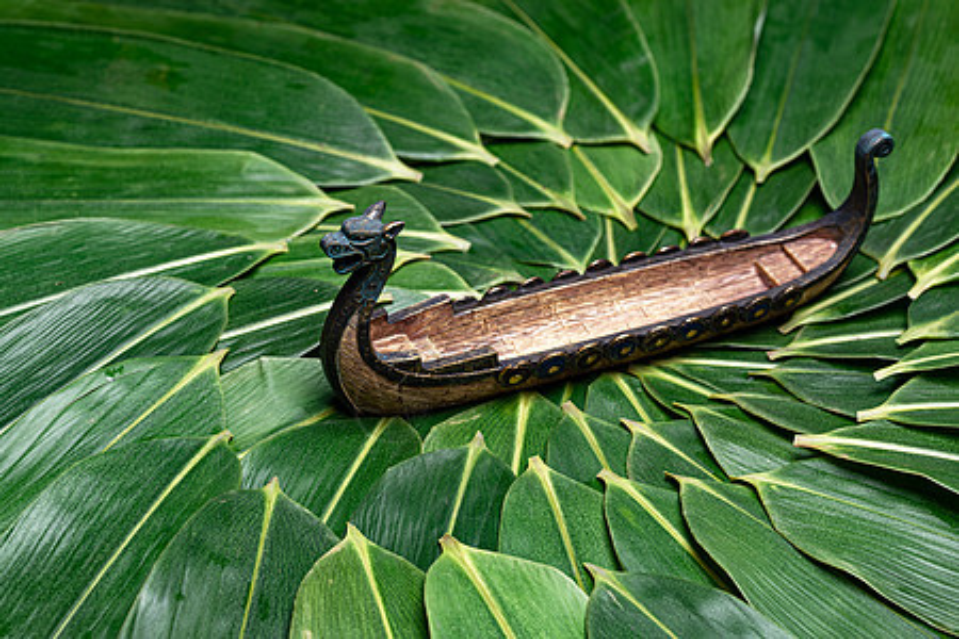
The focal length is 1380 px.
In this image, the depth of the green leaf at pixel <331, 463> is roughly 516 millimeters.
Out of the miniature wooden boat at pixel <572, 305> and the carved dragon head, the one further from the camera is the miniature wooden boat.
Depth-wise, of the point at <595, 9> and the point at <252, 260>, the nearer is the point at <252, 260>.
